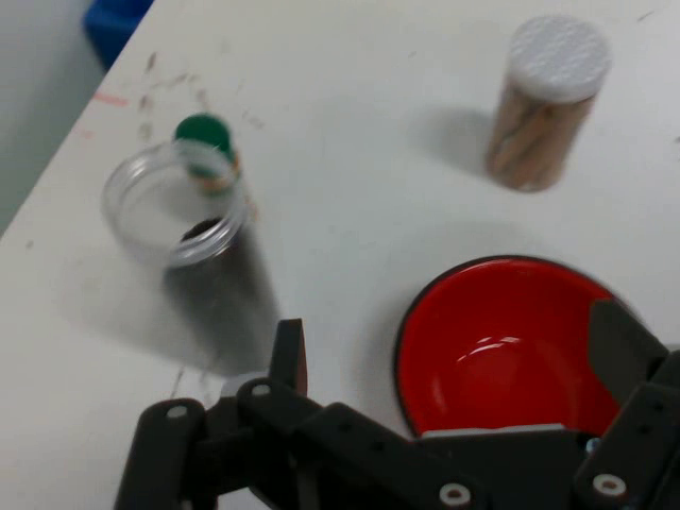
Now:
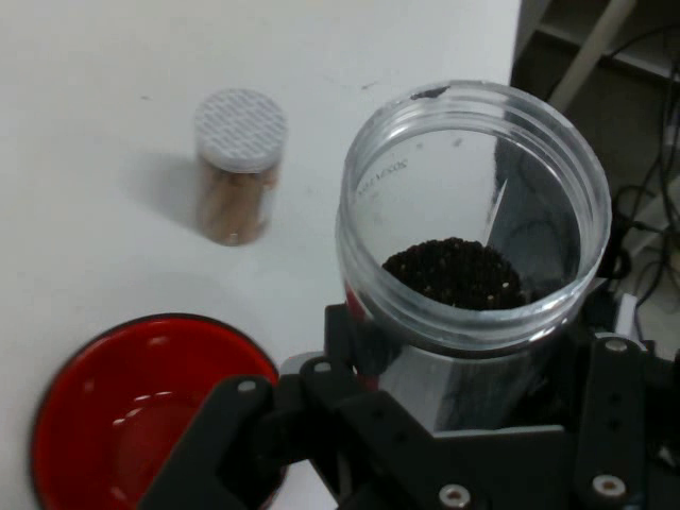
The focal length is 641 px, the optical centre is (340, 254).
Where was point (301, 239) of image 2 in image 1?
[601, 180]
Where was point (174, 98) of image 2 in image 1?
[442, 52]
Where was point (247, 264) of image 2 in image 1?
[547, 209]
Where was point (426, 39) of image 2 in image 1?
out of view
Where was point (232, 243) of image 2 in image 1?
[527, 190]
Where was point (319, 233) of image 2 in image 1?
[619, 172]
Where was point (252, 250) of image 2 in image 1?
[550, 195]
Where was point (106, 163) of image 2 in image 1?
[389, 122]
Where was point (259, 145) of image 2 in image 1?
[586, 68]
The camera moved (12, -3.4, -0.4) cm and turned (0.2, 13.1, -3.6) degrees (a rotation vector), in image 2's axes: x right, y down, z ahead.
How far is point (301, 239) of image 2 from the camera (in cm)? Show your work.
Same point in image 1: (601, 180)
Lens distortion: small
With the camera's turn undone = (601, 180) rotated by (-0.2, -13.1, 3.6) degrees = (446, 198)
Disparity in x = 446 − 301 = 145 px
Pixels from centre = 446 − 340 = 106 px
Depth = (focal length × move right − pixels from centre × move ahead) / disparity = (641 × 12 − 106 × (-0.4)) / 145 = (7692 − (-42.4)) / 145 = 7734.4 / 145 = 53.3 cm
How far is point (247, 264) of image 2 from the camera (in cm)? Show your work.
Same point in image 1: (547, 209)
Lens distortion: small
With the camera's turn undone = (547, 209) rotated by (-0.2, -13.1, 3.6) degrees = (396, 221)
Disparity in x = 396 − 247 = 149 px
Pixels from centre = 396 − 340 = 56 px
Depth = (focal length × move right − pixels from centre × move ahead) / disparity = (641 × 12 − 56 × (-0.4)) / 149 = (7692 − (-22.4)) / 149 = 7714.4 / 149 = 51.8 cm
